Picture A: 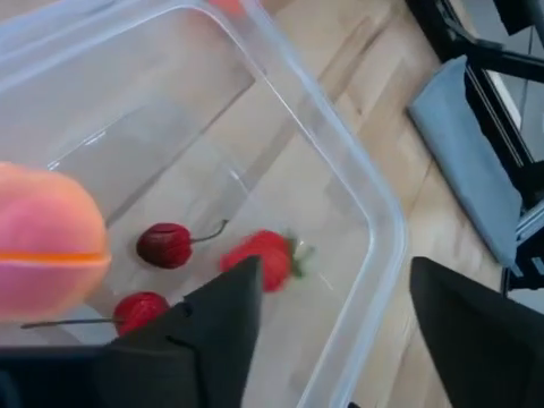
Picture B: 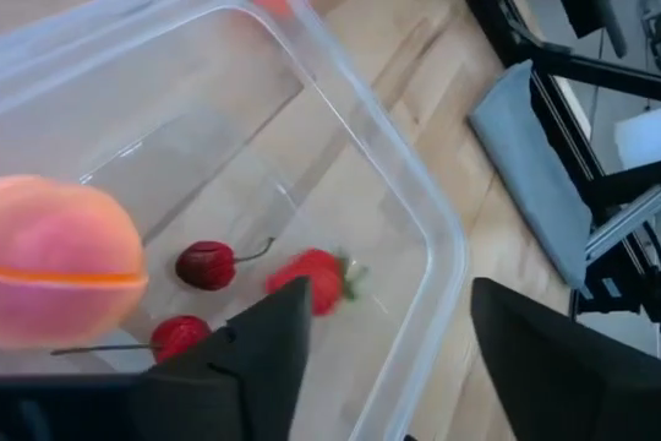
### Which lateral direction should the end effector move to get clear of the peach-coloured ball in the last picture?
right

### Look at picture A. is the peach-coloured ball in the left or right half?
left

